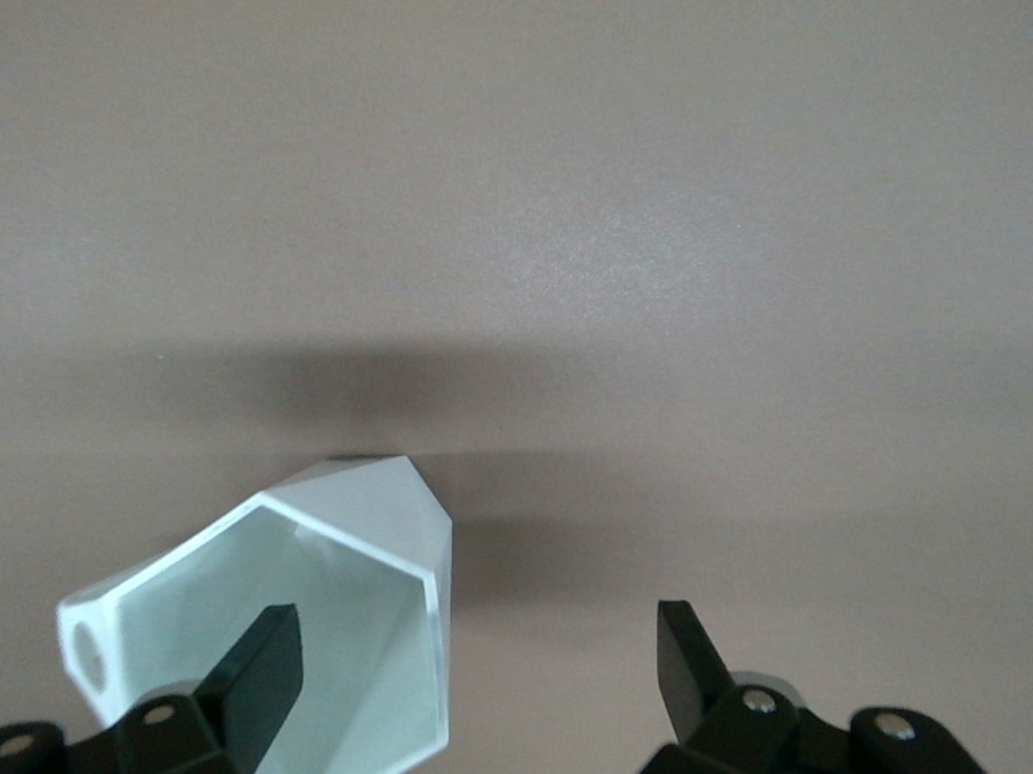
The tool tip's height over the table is 0.085m.
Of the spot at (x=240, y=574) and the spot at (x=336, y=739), the spot at (x=336, y=739) is higher.
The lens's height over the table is 0.241m.
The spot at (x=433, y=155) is 0.000m above the table.
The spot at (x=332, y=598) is 0.018m above the table.
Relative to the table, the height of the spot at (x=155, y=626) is 0.084m.
